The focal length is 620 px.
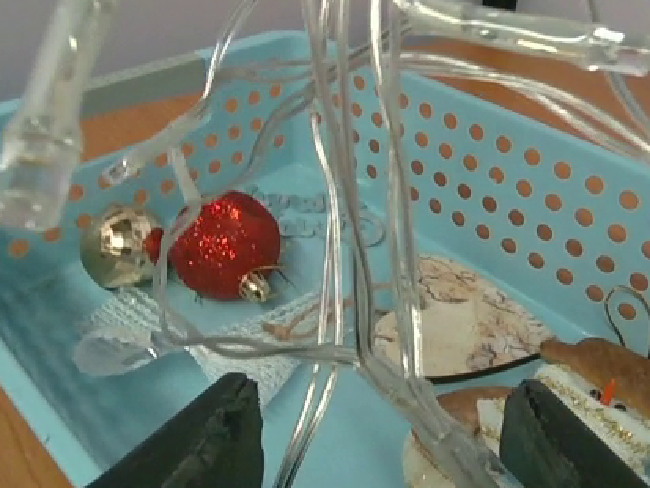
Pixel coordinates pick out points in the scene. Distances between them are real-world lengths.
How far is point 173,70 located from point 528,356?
0.682ft

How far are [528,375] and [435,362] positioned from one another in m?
0.04

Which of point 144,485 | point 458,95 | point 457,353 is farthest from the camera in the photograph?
point 458,95

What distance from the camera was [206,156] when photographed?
1.092ft

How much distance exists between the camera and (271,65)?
0.32 meters

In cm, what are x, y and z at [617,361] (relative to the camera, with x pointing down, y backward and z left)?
(4.7, -23.8, -11.6)

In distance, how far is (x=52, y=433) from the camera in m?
0.14

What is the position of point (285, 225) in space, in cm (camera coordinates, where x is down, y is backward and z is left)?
(-1.0, -32.6, 2.0)

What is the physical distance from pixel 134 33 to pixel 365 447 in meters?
0.40

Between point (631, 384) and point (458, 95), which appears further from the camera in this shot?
point (458, 95)

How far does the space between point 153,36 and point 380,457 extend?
1.324 feet

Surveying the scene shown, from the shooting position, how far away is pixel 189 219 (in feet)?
0.89

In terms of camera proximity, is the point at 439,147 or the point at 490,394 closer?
the point at 490,394

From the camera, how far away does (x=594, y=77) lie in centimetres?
52.5

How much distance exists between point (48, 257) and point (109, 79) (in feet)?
0.28

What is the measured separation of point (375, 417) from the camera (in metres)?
0.23

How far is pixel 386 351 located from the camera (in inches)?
9.93

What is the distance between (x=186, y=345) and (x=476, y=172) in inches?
5.82

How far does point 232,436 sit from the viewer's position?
83mm

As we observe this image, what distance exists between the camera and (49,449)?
0.13m

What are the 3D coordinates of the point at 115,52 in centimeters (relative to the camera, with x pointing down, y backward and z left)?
(-15.2, -49.1, 16.5)

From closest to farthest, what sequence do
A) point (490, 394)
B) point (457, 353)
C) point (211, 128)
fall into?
point (490, 394), point (457, 353), point (211, 128)

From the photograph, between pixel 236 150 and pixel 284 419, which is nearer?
pixel 284 419
